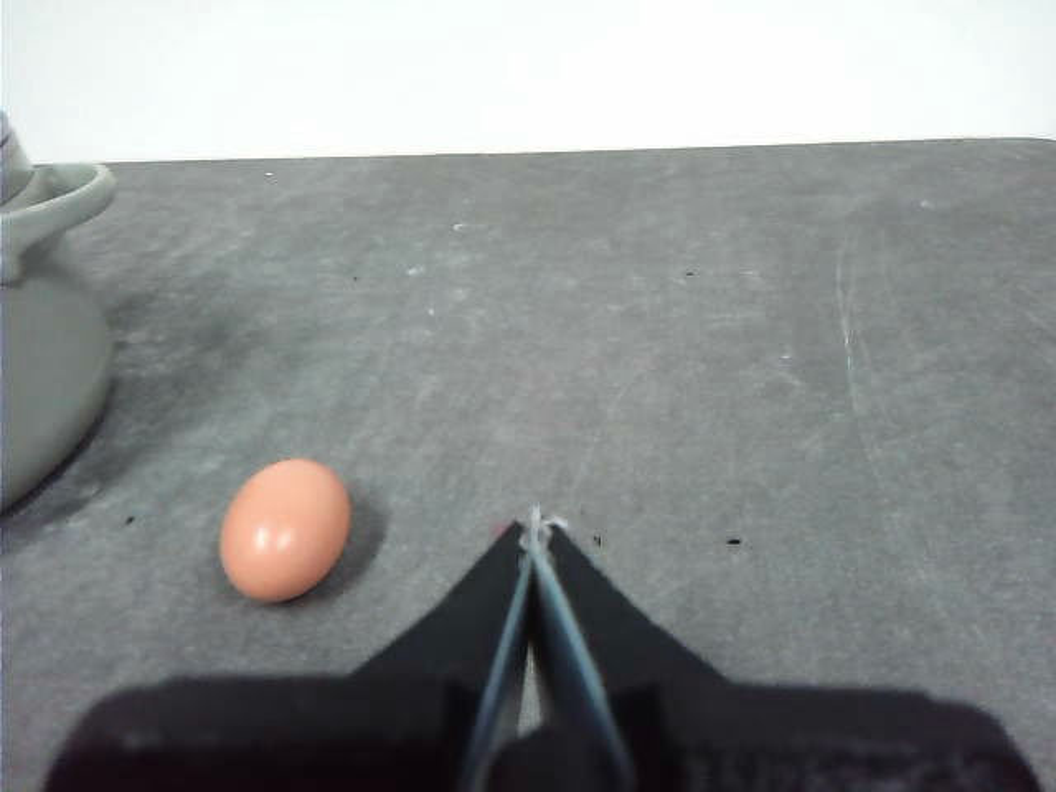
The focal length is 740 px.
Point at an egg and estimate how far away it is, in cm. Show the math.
Pixel: (284, 530)
Endpoints: (232, 583), (338, 477)
Apparent size = √((338 - 232)² + (583 - 477)²) = 150 px
True size ≈ 5.3 cm
Distance = focal length · true size / apparent size = 740 · 5.3 / 150 = 26.1 cm
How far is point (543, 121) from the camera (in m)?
0.705
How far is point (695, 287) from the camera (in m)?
0.468
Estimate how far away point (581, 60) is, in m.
0.672
